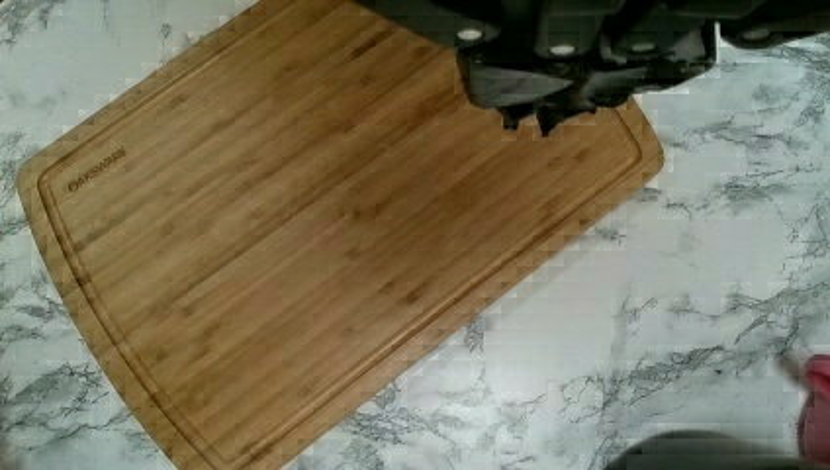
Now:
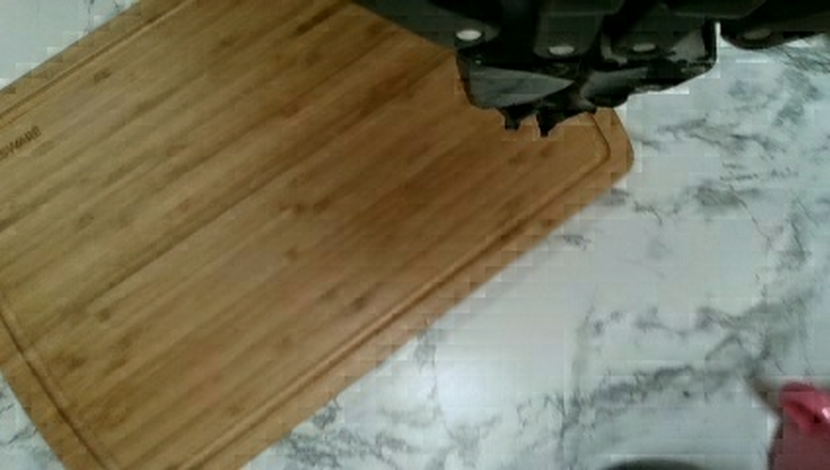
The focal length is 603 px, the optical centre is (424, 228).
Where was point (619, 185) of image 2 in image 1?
[651, 183]
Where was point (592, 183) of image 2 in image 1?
[623, 181]
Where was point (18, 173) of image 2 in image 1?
[109, 188]
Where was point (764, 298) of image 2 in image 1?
[791, 283]
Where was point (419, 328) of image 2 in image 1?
[469, 317]
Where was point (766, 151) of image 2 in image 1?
[789, 149]
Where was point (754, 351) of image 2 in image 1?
[782, 331]
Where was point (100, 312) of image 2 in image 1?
[183, 309]
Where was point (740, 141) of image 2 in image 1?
[765, 141]
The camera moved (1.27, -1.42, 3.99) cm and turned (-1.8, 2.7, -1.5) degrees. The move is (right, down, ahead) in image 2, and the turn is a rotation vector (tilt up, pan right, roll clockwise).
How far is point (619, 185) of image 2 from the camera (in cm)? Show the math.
In image 1: (651, 183)
Lens distortion: small
Corrected for the turn = (651, 183) rotated by (1.8, -2.7, 1.5) degrees = (621, 170)
Shift in y = 170 - 185 = -15 px
Pixels from centre = 170 - 228 = -58 px
Depth = (focal length * move down - pixels from centre * move ahead) / shift = (603 * (-1.42) - (-58) * 3.99) / (-15) = (-856.26 - (-231.42)) / (-15) = -624.84 / (-15) = 41.7 cm
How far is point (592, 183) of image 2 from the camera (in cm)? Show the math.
In image 1: (623, 181)
Lens distortion: small
Corrected for the turn = (623, 181) rotated by (1.8, -2.7, 1.5) degrees = (594, 168)
Shift in y = 168 - 183 = -15 px
Pixels from centre = 168 - 228 = -60 px
Depth = (focal length * move down - pixels from centre * move ahead) / shift = (603 * (-1.42) - (-60) * 3.99) / (-15) = (-856.26 - (-239.4)) / (-15) = -616.86 / (-15) = 41.1 cm
